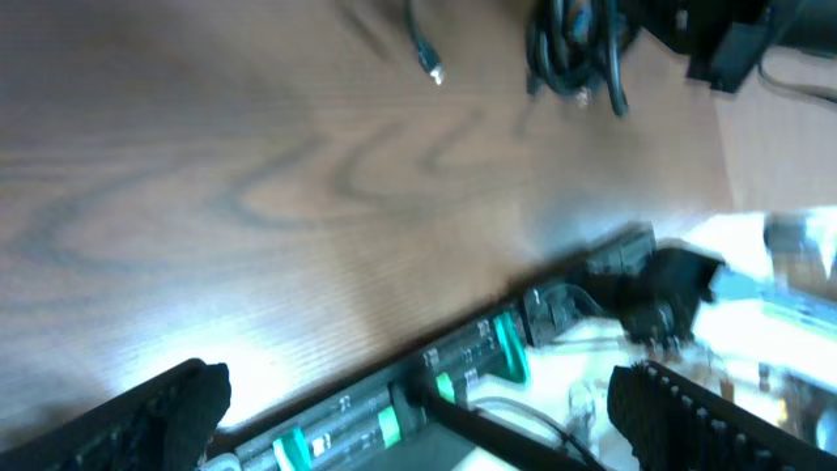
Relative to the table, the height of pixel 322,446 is 1.9 cm.
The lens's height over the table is 34.7 cm.
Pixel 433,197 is 0.0 cm above the table.
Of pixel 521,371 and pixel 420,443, pixel 521,371 is higher.
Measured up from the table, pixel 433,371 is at 2.2 cm.
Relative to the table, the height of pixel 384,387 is 1.9 cm.
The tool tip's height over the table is 26.7 cm.
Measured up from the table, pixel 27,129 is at 0.0 cm.
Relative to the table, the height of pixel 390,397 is 2.0 cm.
